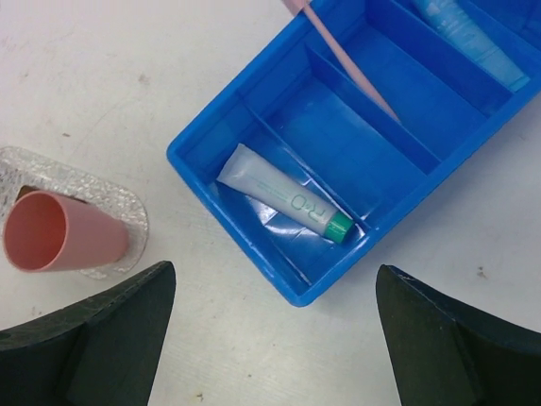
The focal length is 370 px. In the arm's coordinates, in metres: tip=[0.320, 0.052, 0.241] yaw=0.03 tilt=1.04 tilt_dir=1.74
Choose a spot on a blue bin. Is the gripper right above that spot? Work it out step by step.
Blue bin: at (217, 175)
Going straight down, the gripper lands at: (322, 278)
Error right in the image ≈ -0.127 m
Error up in the image ≈ 0.118 m
Image right, in the arm's axes = (cos(yaw), sin(yaw)) = (cos(0.03), sin(0.03)) = (1.000, 0.030)
Image up, in the arm's axes = (-sin(yaw), cos(yaw)) = (-0.030, 1.000)
Move = error right * image right + error up * image up = -0.127 * (1.000, 0.030) + 0.118 * (-0.030, 1.000) = (-0.131, 0.114) m
Target = tip + move = (0.320, 0.052) + (-0.131, 0.114) = (0.189, 0.166) m
Distance to move = sqrt((-0.131)^2 + 0.114^2) = 0.174 m
Lined up (within 0.02 m)? 0.174 >= 0.02, so no
